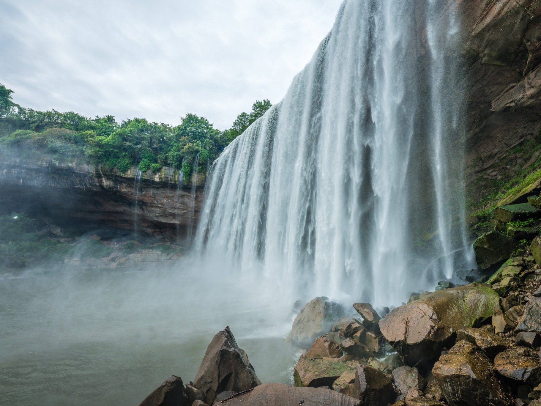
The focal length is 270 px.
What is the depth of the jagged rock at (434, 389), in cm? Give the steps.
Edges: (430, 373), (442, 400)
Real size ≈ 41.1 cm
Size in pixels = √((442 − 430)² + (400 − 373)²) = 30 px
Depth = focal length × real size / size in pixels = 270 × 41.1 / 30 = 369.9 cm
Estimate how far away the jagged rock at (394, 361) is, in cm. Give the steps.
Edges: (383, 362), (399, 355)
Real size ≈ 30.9 cm
Size in pixels = √((399 − 383)² + (362 − 355)²) = 17 px
Depth = focal length × real size / size in pixels = 270 × 30.9 / 17 = 490.8 cm
